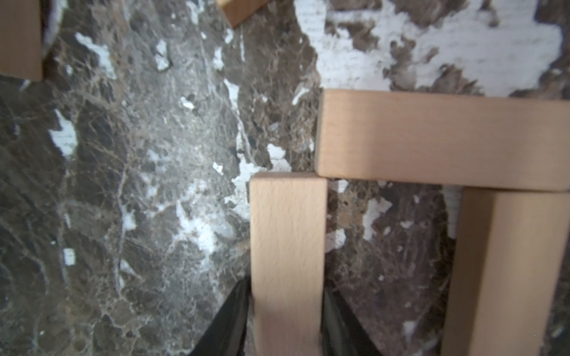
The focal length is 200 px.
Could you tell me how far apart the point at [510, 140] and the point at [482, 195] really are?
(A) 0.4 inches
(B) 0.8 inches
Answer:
(B) 0.8 inches
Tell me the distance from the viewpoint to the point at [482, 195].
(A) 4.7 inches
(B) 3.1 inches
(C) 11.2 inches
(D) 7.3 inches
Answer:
(B) 3.1 inches
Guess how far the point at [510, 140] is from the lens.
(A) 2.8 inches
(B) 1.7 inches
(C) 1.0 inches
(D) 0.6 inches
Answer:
(A) 2.8 inches
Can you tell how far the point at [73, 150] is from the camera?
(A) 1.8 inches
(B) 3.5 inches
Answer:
(B) 3.5 inches
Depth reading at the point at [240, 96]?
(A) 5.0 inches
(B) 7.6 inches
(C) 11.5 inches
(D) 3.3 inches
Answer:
(D) 3.3 inches
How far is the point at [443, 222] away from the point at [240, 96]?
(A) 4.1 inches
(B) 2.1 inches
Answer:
(A) 4.1 inches
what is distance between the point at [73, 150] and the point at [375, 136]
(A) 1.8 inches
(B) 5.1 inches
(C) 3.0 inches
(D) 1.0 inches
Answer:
(B) 5.1 inches
